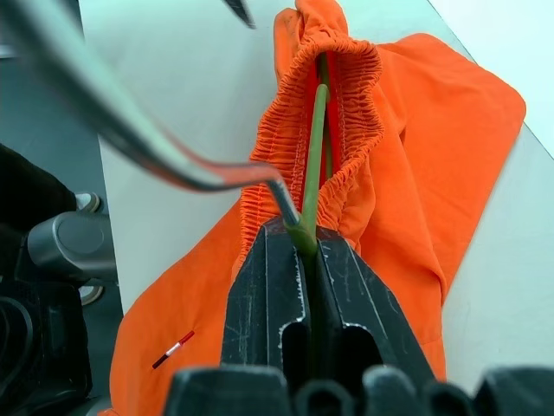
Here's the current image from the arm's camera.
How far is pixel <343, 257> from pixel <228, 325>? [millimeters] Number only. 27
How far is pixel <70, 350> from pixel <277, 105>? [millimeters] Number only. 411
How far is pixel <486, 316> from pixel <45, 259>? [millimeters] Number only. 449
